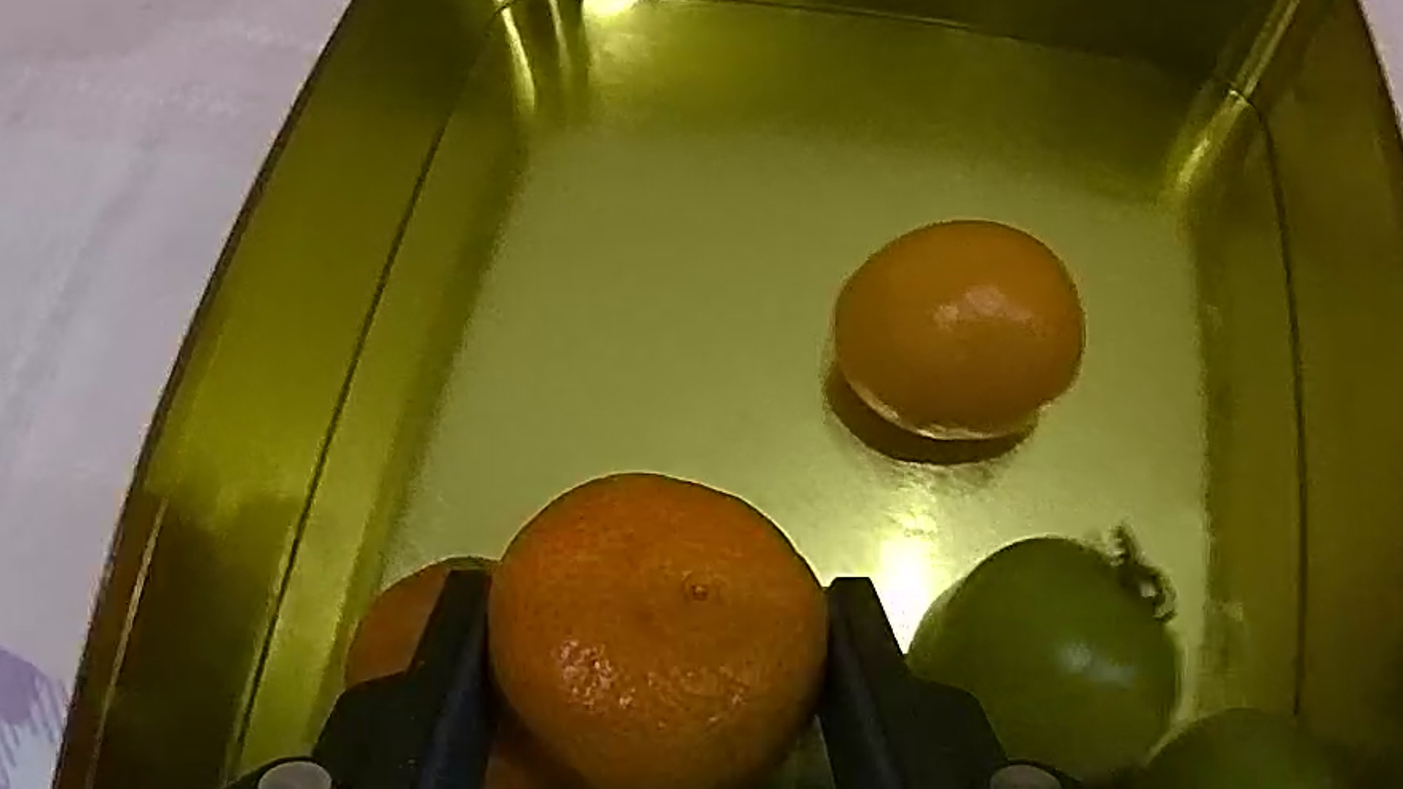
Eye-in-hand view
To grab the orange mandarin located at x=657, y=633 from the side while staying clear of the green tomato located at x=1049, y=660, approach from its right or left side, camera's view?
left
If this photo were rotated 180 degrees, would the gold metal tin located at x=1365, y=155 end up left of centre?
yes
If I want a cropped picture showing the green tomato located at x=1049, y=660 without the orange mandarin located at x=657, y=633, should I cut from the left or right side?
left
